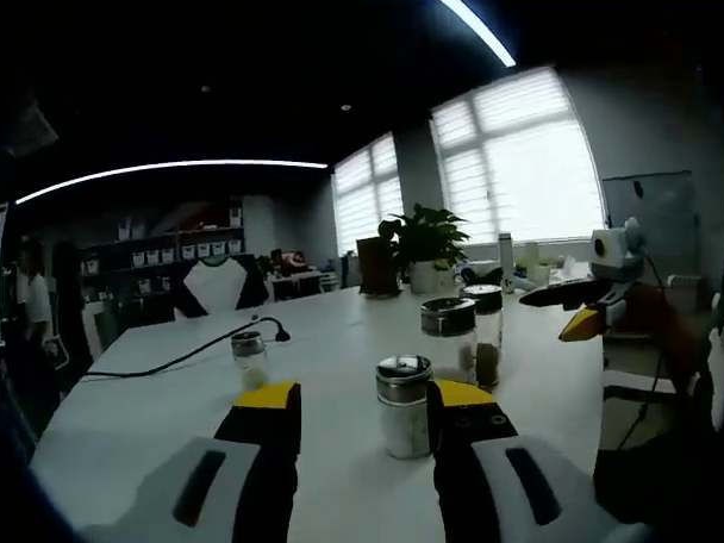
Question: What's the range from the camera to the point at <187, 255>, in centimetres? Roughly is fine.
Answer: Approx. 387 cm.

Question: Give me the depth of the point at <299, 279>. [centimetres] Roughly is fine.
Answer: Approx. 329 cm.

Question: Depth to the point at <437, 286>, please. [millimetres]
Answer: Approx. 946 mm.

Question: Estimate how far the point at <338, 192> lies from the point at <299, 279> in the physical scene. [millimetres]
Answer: Approx. 1919 mm.

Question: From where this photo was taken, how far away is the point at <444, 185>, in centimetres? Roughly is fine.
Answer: Approx. 261 cm.

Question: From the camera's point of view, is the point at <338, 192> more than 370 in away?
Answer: No.

